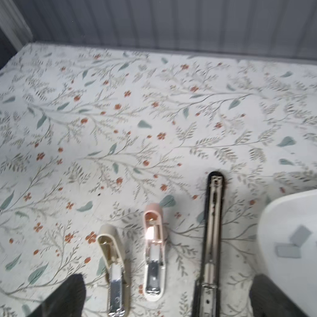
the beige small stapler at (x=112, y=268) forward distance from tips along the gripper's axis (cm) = 11.9
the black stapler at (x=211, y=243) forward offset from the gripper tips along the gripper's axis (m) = 0.129
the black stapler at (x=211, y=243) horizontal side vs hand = right
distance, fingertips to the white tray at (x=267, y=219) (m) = 0.182
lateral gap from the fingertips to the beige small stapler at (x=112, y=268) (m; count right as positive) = -0.069
